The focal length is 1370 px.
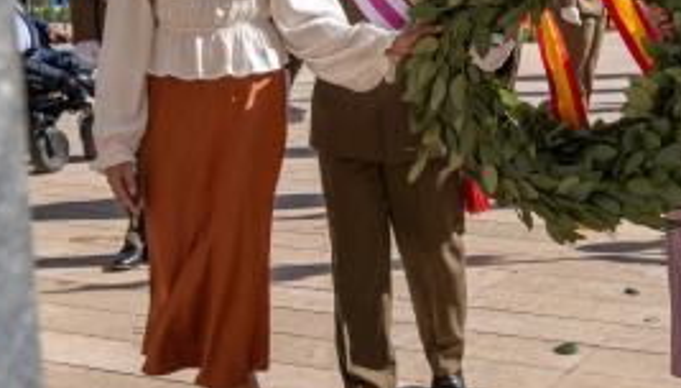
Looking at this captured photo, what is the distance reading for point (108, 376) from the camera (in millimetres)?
4790

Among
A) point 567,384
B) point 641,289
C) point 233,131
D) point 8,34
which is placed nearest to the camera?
point 8,34

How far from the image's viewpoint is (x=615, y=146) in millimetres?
3479

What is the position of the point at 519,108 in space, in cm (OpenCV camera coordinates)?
(48, -23, 369)

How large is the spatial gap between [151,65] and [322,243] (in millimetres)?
2958

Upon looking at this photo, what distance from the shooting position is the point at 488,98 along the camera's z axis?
3.60 meters

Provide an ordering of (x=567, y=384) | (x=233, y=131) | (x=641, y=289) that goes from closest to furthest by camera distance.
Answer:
(x=233, y=131) → (x=567, y=384) → (x=641, y=289)

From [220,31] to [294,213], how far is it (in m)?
3.74

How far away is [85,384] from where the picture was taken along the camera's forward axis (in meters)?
4.72

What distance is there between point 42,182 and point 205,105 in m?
4.95

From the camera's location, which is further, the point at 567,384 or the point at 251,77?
the point at 567,384

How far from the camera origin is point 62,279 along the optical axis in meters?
6.09

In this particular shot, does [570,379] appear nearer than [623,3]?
No

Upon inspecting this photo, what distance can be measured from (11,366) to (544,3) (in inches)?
106

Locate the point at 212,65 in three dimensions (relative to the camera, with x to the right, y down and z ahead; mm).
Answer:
(-338, -344, 3706)

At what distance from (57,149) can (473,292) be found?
3.86 meters

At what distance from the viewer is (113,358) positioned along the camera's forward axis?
4.97 m

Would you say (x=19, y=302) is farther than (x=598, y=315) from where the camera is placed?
No

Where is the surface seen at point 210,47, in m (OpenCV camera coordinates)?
(-0.35, -0.39, 3.71)

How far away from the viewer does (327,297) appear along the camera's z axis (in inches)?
223

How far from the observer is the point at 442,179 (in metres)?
3.88

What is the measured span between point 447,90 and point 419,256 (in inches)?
32.3

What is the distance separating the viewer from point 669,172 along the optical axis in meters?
3.31
